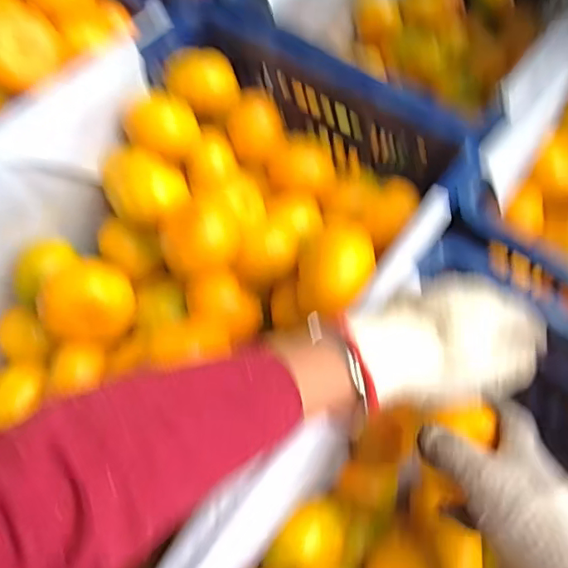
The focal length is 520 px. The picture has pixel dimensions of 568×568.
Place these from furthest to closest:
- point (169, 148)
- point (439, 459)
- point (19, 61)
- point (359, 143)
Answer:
point (359, 143) > point (169, 148) > point (19, 61) > point (439, 459)

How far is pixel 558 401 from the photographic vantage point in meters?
0.452

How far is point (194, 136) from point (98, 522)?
1.389 feet

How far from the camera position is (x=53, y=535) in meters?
0.206

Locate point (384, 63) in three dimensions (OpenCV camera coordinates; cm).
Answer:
(16.8, -36.9, 84.0)

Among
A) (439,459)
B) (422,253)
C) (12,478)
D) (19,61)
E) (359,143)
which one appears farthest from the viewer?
(359,143)

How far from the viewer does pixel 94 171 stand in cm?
54.0

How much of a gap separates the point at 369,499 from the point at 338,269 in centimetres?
26.4

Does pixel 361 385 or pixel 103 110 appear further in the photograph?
pixel 103 110

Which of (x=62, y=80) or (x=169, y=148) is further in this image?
(x=169, y=148)

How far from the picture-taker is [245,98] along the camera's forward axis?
56.3cm

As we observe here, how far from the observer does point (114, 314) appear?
1.608 feet

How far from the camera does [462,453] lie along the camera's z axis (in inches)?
13.70

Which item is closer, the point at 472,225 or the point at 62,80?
the point at 472,225

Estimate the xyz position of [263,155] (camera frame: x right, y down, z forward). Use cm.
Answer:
(-2.1, -13.8, 55.3)

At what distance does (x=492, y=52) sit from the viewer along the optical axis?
80.6 cm

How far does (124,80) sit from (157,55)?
0.049 metres

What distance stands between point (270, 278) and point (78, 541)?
30.9cm

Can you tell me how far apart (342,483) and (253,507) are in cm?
22.7

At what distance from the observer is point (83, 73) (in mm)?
496

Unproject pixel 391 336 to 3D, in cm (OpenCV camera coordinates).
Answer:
(6.4, 3.0, 30.8)

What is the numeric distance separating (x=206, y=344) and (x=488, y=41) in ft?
2.256

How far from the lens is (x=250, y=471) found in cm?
32.8
